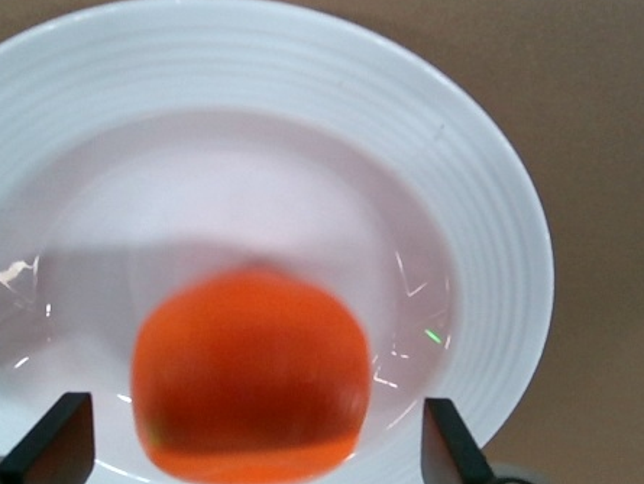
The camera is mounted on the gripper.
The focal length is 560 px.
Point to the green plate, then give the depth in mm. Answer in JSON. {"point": null, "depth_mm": null}
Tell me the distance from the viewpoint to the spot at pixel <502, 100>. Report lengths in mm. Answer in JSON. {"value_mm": 182}
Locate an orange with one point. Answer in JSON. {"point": [252, 377]}
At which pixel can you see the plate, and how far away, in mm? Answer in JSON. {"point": [203, 51], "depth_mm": 142}
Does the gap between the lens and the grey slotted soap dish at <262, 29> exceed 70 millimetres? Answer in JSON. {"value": null}
